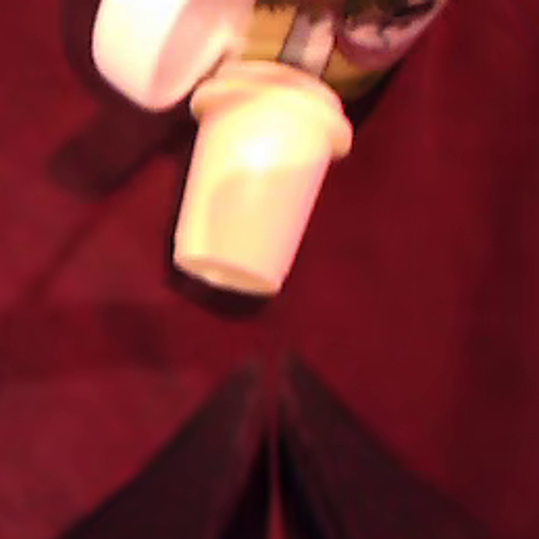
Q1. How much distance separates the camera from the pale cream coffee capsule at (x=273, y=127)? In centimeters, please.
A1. 20.0 cm

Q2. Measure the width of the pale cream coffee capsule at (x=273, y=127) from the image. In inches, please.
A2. 1.1 in

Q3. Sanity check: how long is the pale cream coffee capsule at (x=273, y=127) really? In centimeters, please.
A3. 4.9 cm

